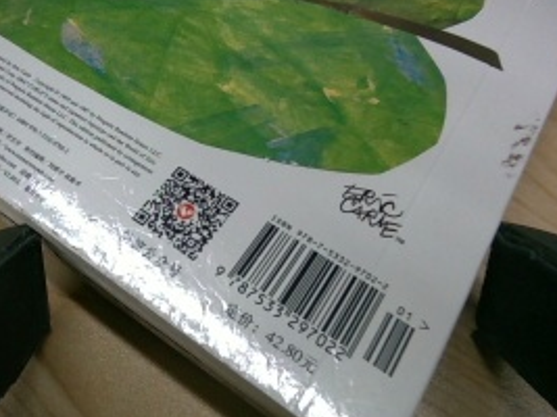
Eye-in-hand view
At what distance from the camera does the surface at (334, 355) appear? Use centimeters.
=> 8 cm.
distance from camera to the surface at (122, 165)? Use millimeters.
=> 81 mm.
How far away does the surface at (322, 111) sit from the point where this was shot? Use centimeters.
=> 9 cm.
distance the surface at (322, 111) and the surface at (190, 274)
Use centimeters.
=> 4 cm.
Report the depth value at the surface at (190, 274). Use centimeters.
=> 7 cm.
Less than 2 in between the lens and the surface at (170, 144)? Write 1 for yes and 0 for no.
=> 0
